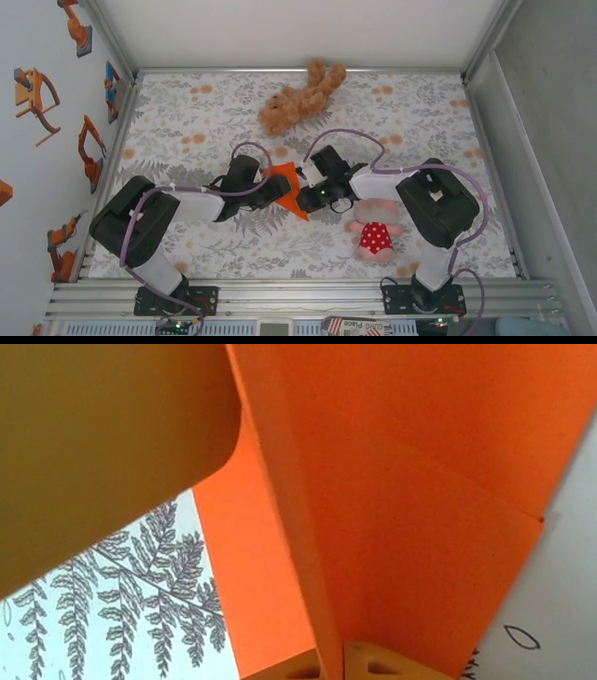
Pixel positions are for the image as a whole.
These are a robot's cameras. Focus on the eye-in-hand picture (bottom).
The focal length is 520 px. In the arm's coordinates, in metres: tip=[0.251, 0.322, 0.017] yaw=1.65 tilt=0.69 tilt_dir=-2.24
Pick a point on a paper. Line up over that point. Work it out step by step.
Paper: at (444, 432)
Going straight down, the gripper lands at: (352, 665)
Error right in the picture ≈ 0.018 m
Error up in the picture ≈ 0.043 m
Picture right, in the arm's axes = (cos(yaw), sin(yaw)) = (cos(1.65), sin(1.65)) = (-0.079, 0.997)
Picture up, in the arm's axes = (-sin(yaw), cos(yaw)) = (-0.997, -0.079)
Move = error right × picture right + error up × picture up = 0.018 × (-0.079, 0.997) + 0.043 × (-0.997, -0.079) = (-0.044, 0.015) m
Goal = tip + move = (0.251, 0.322) + (-0.044, 0.015) = (0.207, 0.337) m
Distance to move = √((-0.044)² + 0.015²) = 0.046 m
Lined up before moving (within 0.02 m)? 0.046 ≥ 0.02, so no
